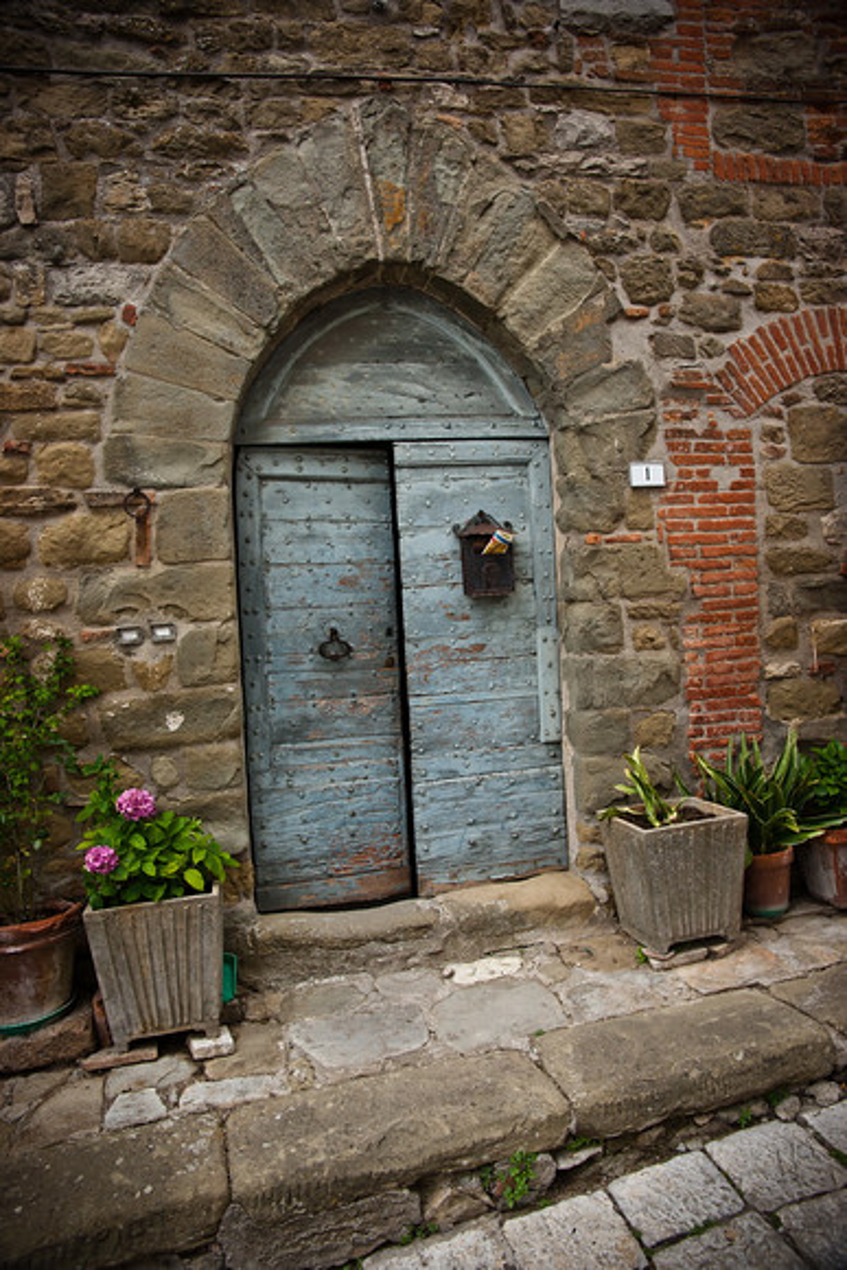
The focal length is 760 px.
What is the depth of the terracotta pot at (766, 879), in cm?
338.1
